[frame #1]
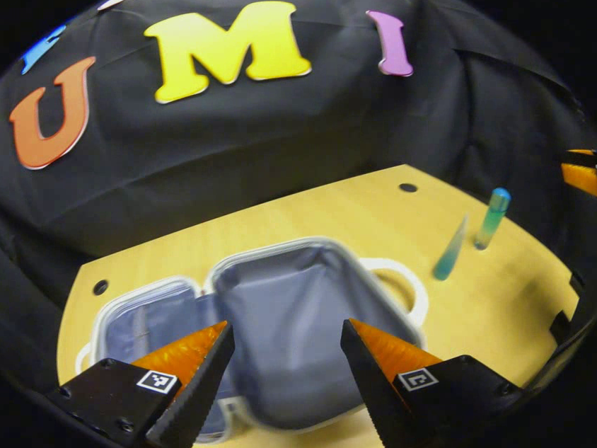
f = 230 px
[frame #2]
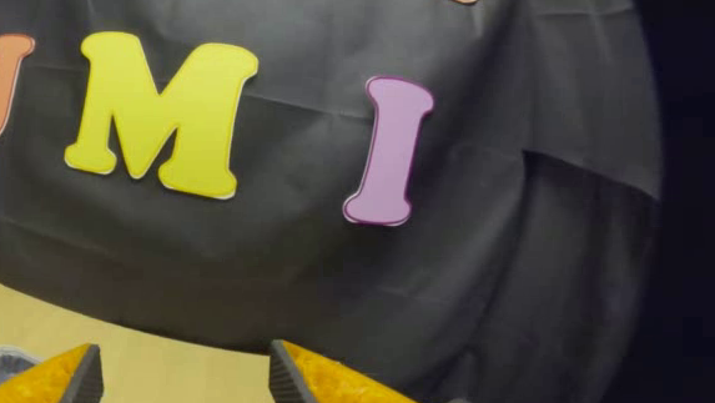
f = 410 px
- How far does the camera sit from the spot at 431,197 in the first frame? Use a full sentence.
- The distance between the lens and the spot at 431,197 in the first frame is 50.6 cm.
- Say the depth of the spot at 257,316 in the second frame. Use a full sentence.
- The distance from the camera to the spot at 257,316 in the second frame comes out to 79.0 cm.
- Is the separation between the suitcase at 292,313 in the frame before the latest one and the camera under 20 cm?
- no
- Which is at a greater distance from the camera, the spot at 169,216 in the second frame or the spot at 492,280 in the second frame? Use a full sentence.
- Seen from the camera, of the spot at 169,216 in the second frame and the spot at 492,280 in the second frame the further one is the spot at 492,280 in the second frame.
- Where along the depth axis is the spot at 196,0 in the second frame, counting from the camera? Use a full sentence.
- The spot at 196,0 in the second frame lies at roughly 64.2 cm from the camera.
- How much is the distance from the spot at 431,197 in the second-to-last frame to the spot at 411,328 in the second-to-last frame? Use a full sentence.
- In the real scene, the spot at 431,197 in the second-to-last frame and the spot at 411,328 in the second-to-last frame are separated by 44.4 cm, point to point.
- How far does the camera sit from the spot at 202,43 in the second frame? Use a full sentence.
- The distance from the camera to the spot at 202,43 in the second frame is 65.6 cm.
